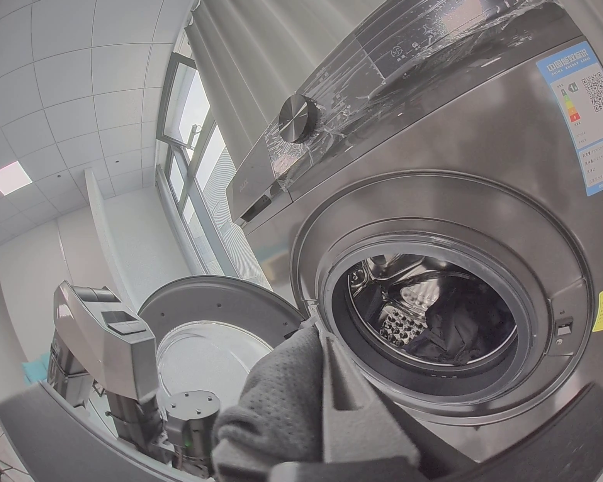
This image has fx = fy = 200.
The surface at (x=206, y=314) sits 35.6 centimetres from the camera.
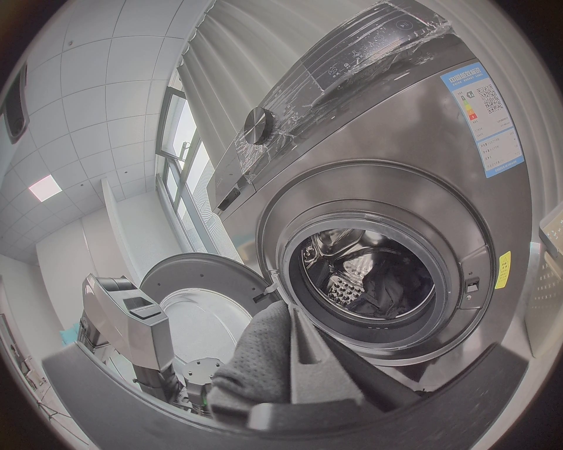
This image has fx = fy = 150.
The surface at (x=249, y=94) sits 74.8 centimetres from the camera.
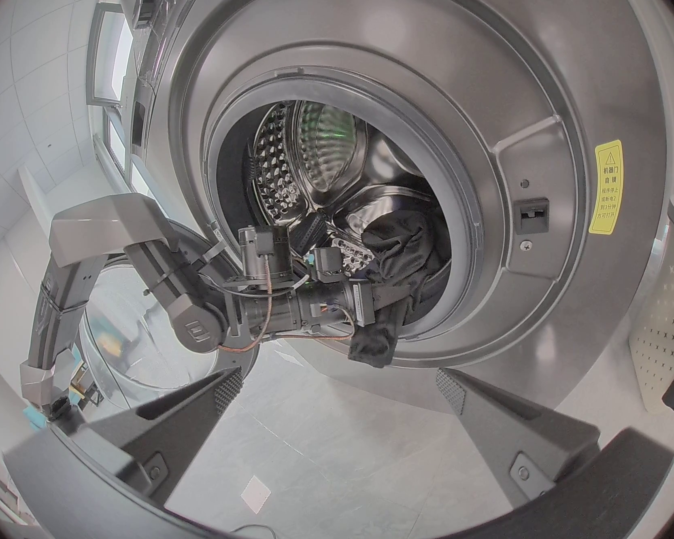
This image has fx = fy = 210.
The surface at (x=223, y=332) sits 19.0 centimetres from the camera.
